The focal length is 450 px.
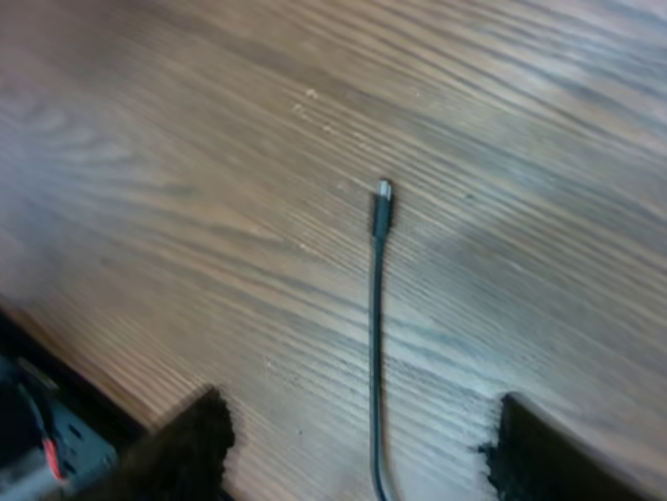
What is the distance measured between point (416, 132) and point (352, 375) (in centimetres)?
13.5

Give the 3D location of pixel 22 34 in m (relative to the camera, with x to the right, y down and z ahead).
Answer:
(-0.208, -0.145, 0.317)

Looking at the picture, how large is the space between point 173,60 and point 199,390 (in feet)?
0.691

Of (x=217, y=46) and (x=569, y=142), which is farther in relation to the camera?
(x=217, y=46)

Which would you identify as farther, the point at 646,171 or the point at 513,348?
the point at 513,348

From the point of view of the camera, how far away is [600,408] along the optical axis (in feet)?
0.632

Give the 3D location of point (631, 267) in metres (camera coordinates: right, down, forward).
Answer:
(0.122, 0.007, 0.174)

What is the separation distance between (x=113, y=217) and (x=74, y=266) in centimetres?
6.5

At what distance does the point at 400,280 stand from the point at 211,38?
0.535ft

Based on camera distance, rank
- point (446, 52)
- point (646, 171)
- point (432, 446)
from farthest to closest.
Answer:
point (432, 446) > point (446, 52) > point (646, 171)

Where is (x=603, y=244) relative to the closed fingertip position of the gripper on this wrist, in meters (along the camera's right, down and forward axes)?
(0.104, -0.037, 0.082)

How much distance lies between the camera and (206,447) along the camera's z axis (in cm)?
7.7

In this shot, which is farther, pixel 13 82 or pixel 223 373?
pixel 13 82

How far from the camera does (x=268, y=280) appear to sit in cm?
26.5

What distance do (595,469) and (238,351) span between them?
0.827ft

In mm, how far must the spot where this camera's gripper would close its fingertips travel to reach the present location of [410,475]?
184

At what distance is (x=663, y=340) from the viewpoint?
17.4 centimetres

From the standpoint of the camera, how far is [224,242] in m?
0.275

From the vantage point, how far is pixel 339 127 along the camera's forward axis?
0.727 feet

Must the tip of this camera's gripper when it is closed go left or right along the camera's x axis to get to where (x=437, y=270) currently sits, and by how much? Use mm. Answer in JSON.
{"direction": "right", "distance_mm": 43}

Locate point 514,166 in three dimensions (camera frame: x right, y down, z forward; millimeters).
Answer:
(78, -36, 187)

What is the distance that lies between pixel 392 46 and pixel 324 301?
133 millimetres

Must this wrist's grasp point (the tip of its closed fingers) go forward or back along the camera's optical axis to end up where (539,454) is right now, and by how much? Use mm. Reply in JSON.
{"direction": "back", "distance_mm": 27}

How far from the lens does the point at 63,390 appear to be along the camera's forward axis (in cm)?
36.3

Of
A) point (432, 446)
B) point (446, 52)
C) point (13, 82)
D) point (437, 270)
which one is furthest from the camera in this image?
point (13, 82)

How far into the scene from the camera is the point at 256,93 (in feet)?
0.788

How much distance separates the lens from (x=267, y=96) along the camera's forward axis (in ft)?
0.779
